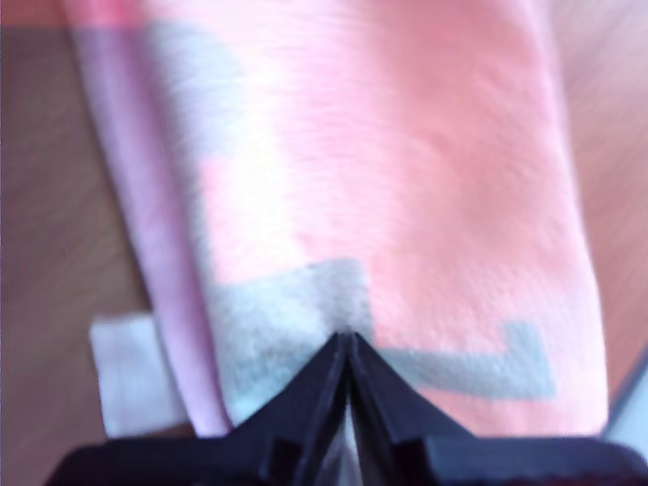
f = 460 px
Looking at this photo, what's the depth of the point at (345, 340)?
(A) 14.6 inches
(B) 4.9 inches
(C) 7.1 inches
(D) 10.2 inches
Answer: B
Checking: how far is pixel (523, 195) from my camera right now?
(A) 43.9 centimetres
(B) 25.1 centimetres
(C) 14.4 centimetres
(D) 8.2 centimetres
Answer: C
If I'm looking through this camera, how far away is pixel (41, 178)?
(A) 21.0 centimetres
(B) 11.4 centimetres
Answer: B
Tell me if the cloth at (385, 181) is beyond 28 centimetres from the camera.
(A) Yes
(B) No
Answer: B
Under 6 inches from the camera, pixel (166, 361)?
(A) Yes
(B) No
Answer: A
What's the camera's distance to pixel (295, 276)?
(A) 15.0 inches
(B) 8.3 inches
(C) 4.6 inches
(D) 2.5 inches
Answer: C
